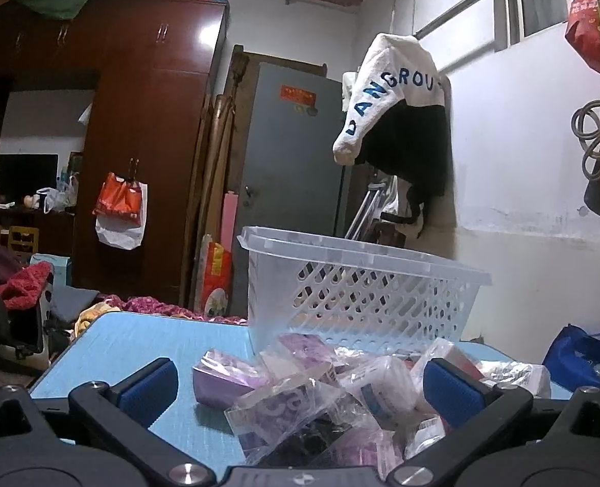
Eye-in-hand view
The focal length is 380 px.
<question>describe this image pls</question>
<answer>A gripper faces a pile of plastic-wrapped packages and a clear perforated basket on a light blue table, in a room with a brown wardrobe, a grey door and a hanging black and white garment.</answer>
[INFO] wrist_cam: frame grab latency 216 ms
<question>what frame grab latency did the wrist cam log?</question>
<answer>The wrist cam logged a frame grab latency of 216 ms.</answer>
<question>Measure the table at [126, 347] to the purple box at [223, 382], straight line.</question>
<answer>A straight line from the table at [126, 347] to the purple box at [223, 382] would be 0.15 metres long.</answer>
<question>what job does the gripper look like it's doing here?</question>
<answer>It looks like it's sorting or packing small plastic-wrapped items, probably into the basket.</answer>
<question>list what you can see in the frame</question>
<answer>Gripper fingers, plastic-wrapped packages, a clear plastic basket, a light blue table, a brown wardrobe, a grey door, a black and white garment, hanging bags and a blue bag-like item on the right.</answer>
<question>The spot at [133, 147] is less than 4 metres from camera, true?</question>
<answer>Yes.</answer>
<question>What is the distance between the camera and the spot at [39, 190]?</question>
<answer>Relative to the camera, the spot at [39, 190] sits at a depth of 2.27 metres.</answer>
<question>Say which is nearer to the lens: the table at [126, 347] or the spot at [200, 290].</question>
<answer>Of the table at [126, 347] and the spot at [200, 290], nearest the camera position is the table at [126, 347].</answer>
